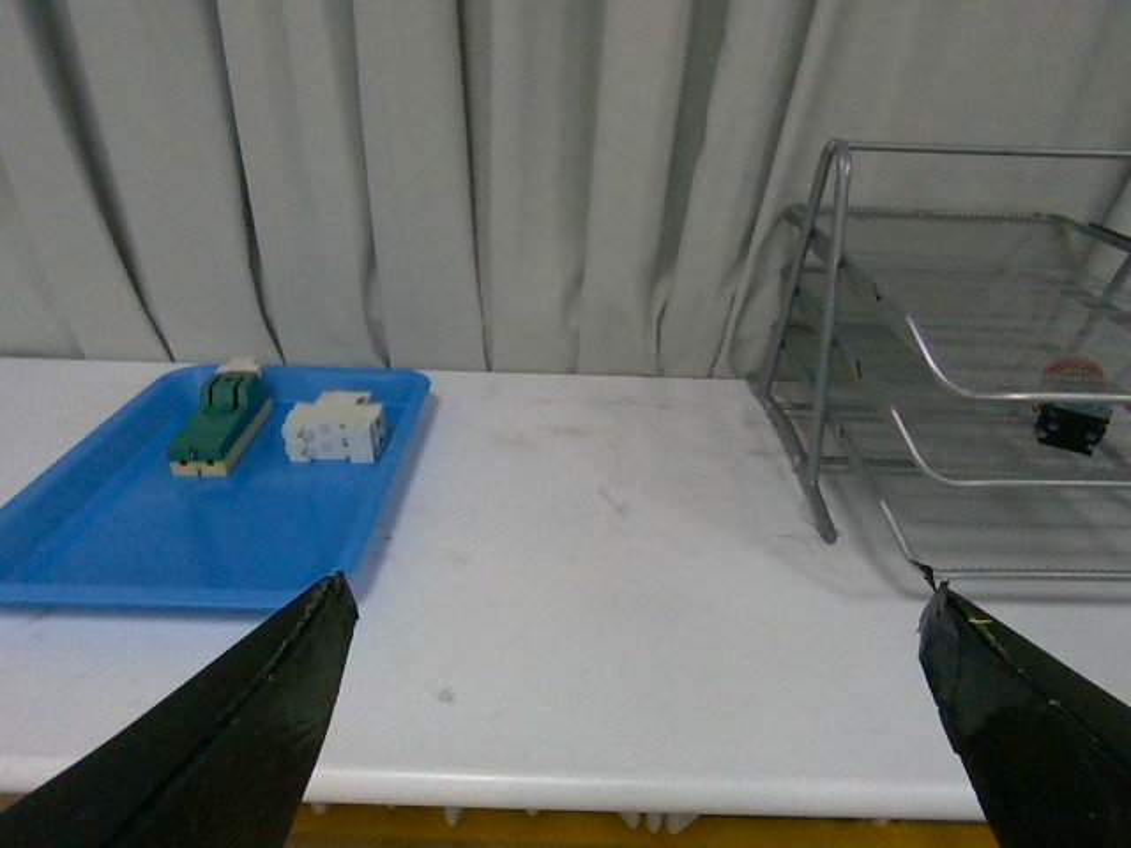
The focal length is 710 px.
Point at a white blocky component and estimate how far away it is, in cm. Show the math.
Location: (333, 430)
Endpoints: (283, 425), (386, 428)
Size in pixels = √((386 - 283)² + (428 - 425)²) = 103 px
Real size ≈ 8.5 cm
Distance from the camera = focal length · real size / size in pixels = 710 · 8.5 / 103 = 58.6 cm
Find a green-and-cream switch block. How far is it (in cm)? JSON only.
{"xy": [221, 423], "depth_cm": 60.8}
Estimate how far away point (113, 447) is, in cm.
59.4
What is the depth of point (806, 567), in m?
0.514
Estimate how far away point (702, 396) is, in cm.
74.5
